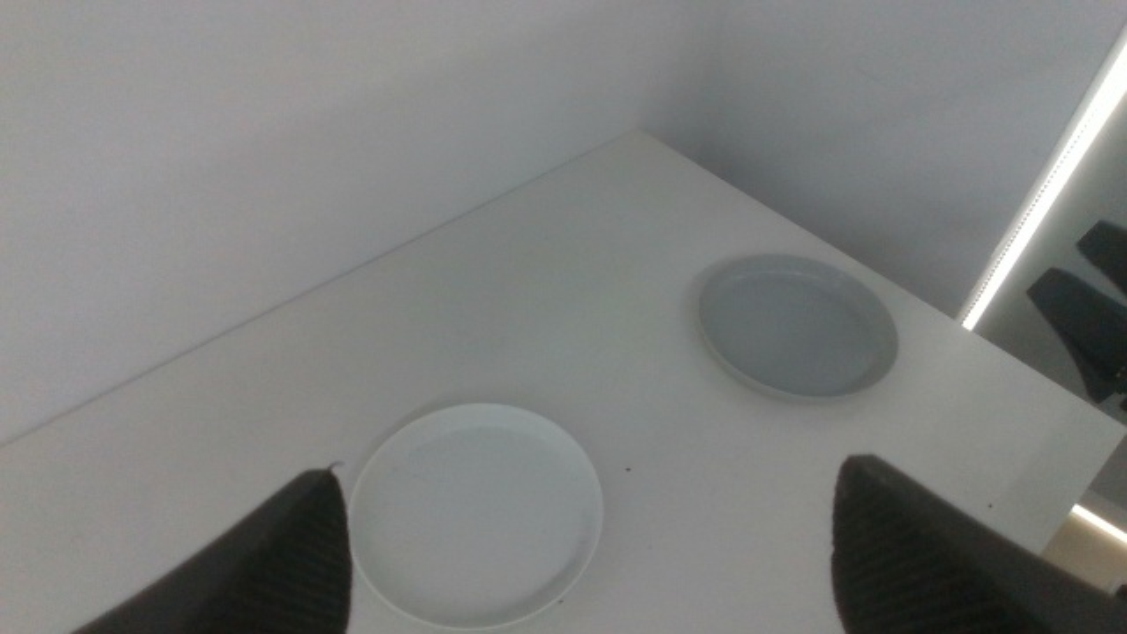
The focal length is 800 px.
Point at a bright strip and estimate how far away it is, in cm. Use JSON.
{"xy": [1045, 189], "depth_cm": 81.0}
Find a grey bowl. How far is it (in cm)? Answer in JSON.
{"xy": [796, 326], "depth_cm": 75.3}
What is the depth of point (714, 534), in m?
0.607
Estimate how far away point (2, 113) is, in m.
0.500
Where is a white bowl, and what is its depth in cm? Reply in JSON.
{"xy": [476, 513], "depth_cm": 61.0}
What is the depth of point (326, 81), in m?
0.648
